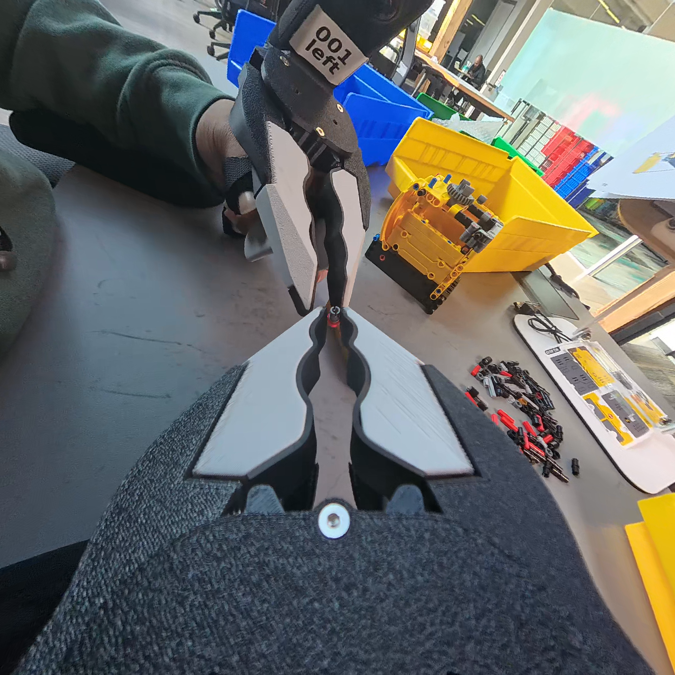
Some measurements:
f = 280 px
Q1. How far away does the grey table at 146,328 sit from the point where this was shot?
A1. I'd say 18.1 cm.

Q2. Along the camera's viewing axis, how much farther is the booklet at 602,398 than the point at 257,269?
A2. 8.1 cm, approximately.

Q3. How far from the camera would you say the point at 489,176 is?
A3. Close to 54.8 cm.

Q4. the yellow model at 431,233 further from lens than the point at 320,10
(Y/N)
A4. Y

Q5. Estimate the distance that separates the booklet at 602,398 and the yellow model at 431,233.
A5. Best guess: 28.6 cm.

Q6. How far is the point at 306,468 from where the picture was taken?
A6. Close to 7.4 cm.

